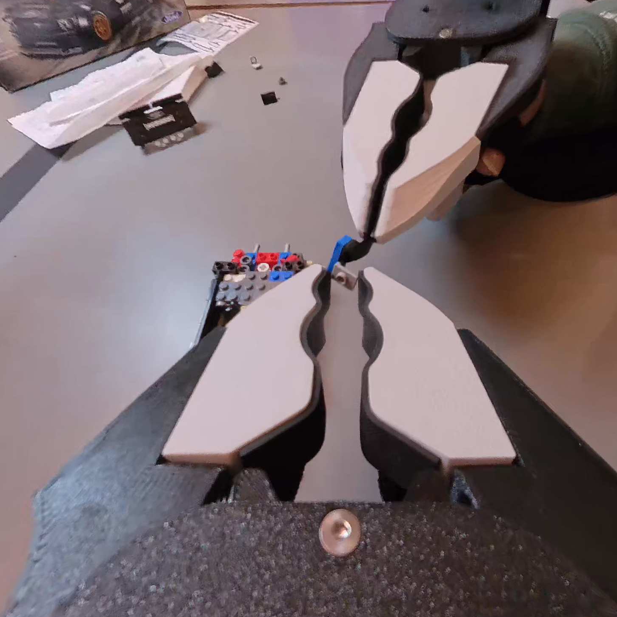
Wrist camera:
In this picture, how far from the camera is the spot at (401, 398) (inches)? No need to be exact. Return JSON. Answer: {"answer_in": 3}
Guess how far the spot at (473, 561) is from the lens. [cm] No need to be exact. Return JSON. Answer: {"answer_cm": 5}
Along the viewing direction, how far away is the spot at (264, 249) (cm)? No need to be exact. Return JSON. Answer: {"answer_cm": 27}
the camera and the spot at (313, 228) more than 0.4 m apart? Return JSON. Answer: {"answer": false}
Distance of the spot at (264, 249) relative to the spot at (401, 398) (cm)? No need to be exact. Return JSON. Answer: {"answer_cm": 21}
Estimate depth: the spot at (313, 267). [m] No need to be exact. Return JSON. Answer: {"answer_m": 0.12}
